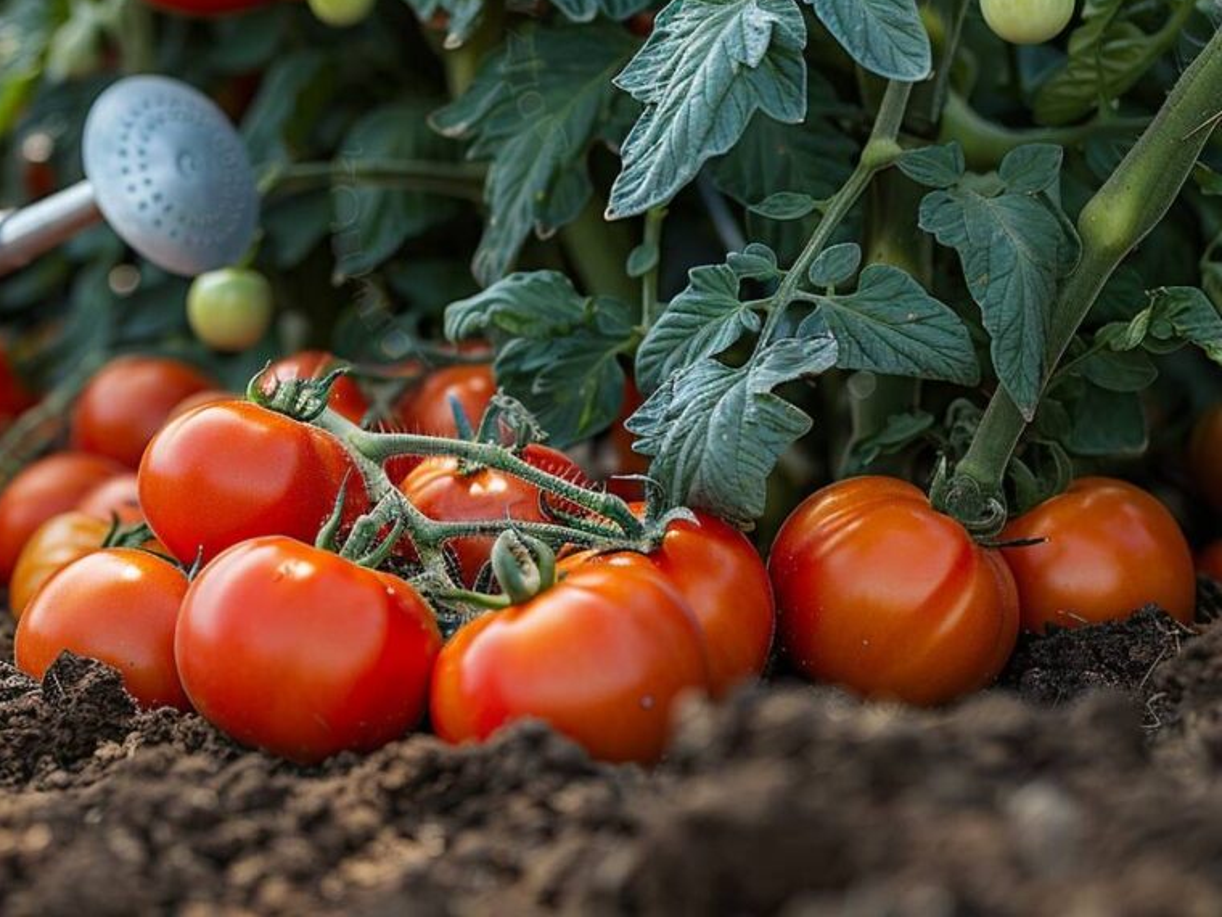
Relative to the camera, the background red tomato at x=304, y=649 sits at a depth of 89 cm.
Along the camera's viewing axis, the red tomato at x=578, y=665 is 86 cm out.
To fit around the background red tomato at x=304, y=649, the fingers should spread 8 cm.
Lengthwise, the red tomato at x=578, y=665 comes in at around 8 cm.
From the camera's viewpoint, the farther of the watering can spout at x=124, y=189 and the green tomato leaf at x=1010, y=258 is the watering can spout.
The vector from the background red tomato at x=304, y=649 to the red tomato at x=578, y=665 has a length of 8 cm.
